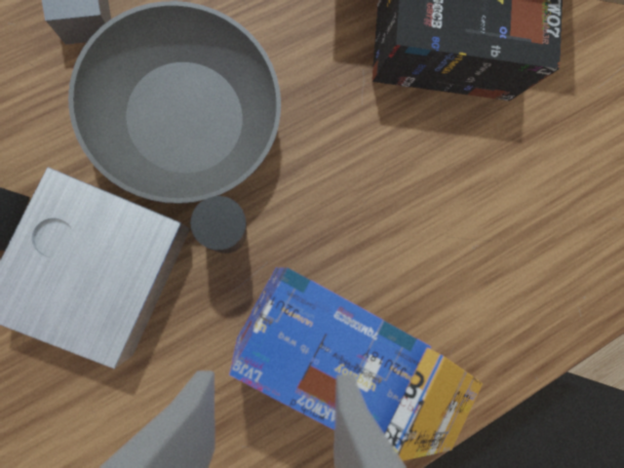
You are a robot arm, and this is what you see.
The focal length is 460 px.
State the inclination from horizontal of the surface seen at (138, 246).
0 deg
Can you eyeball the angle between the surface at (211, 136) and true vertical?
90 deg
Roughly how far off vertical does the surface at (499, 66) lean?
0 deg
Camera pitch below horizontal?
81 deg
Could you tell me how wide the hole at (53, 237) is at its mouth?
0.020m
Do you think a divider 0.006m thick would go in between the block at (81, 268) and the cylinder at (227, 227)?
yes
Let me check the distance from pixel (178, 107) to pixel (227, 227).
0.100m
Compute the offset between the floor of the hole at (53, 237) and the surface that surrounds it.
0.003m
